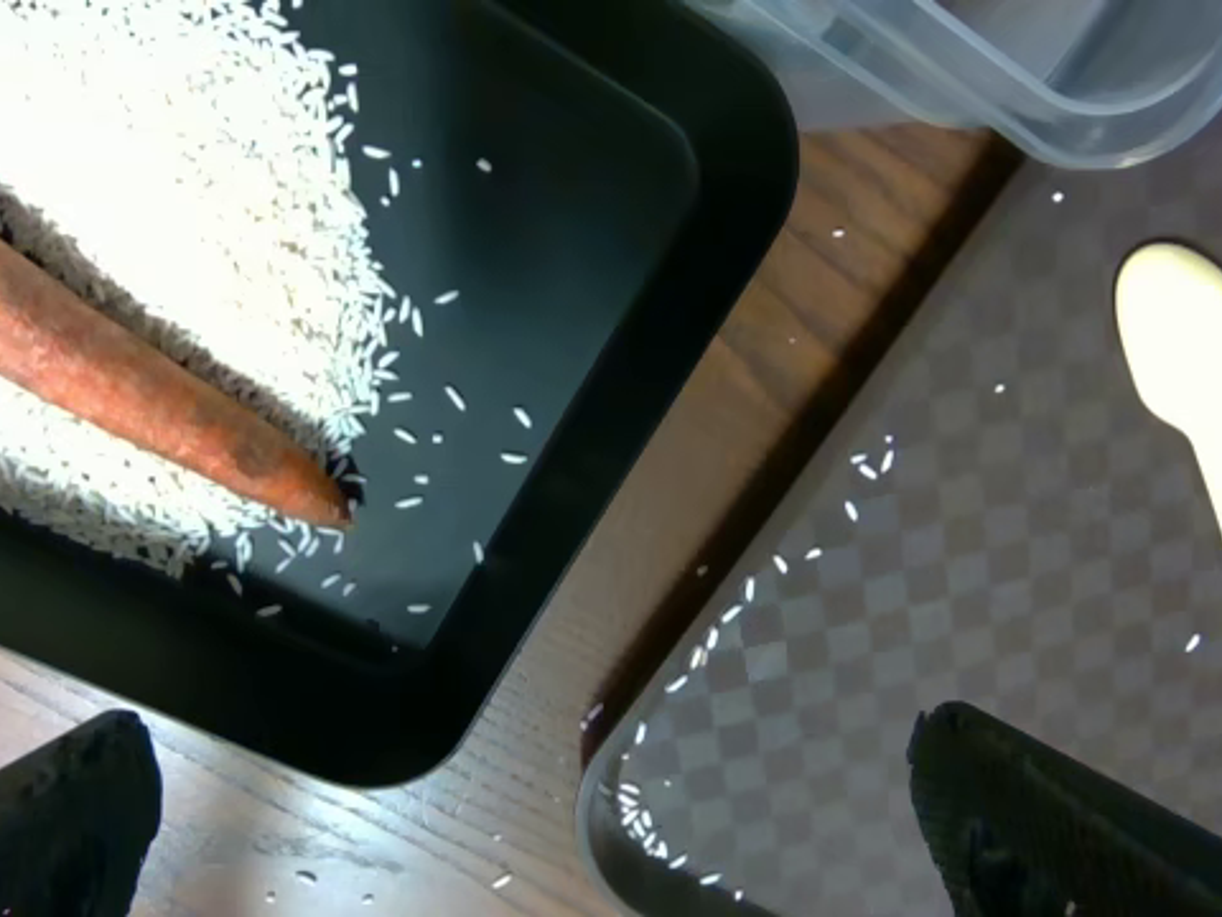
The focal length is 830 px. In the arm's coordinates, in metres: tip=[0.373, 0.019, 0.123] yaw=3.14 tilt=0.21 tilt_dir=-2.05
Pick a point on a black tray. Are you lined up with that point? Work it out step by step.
Black tray: pixel (548, 255)
Where the gripper would land: (476, 459)
Gap right in the image ≈ 0.018 m
Gap up in the image ≈ 0.052 m
Image right, in the arm's axes = (cos(yaw), sin(yaw)) = (cos(3.14), sin(3.14)) = (-1.000, 0.002)
Image up, in the arm's axes = (-sin(yaw), cos(yaw)) = (-0.002, -1.000)
Move = gap right · image right + gap up · image up = 0.018 · (-1.000, 0.002) + 0.052 · (-0.002, -1.000) = (-0.018, -0.052) m
Target = tip + move = (0.373, 0.019) + (-0.018, -0.052) = (0.355, -0.033) m
Length of the move = √((-0.018)² + (-0.052)²) = 0.055 m
Lined up (within 0.02 m)? 0.055 ≥ 0.02, so no
